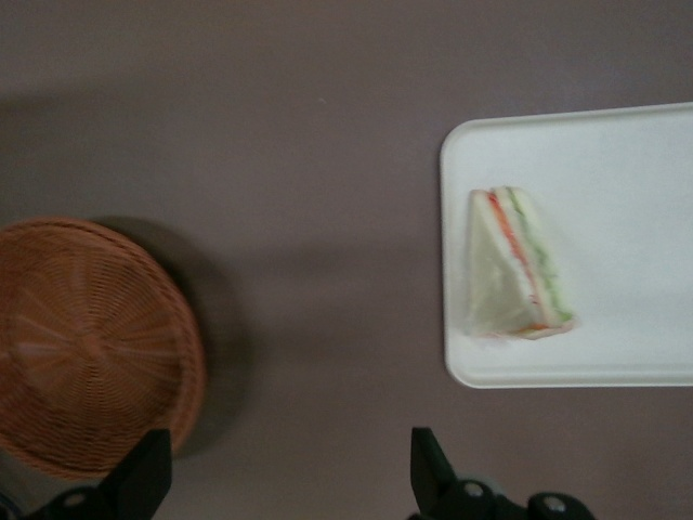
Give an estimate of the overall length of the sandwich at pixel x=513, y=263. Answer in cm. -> 14.4 centimeters.
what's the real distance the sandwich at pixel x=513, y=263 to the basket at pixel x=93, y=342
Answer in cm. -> 46.6 centimeters.
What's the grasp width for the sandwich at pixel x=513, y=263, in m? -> 0.082 meters.
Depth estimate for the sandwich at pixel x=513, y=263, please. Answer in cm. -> 41.2 centimeters.
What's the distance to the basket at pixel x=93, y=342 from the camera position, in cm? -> 47.5 centimeters.
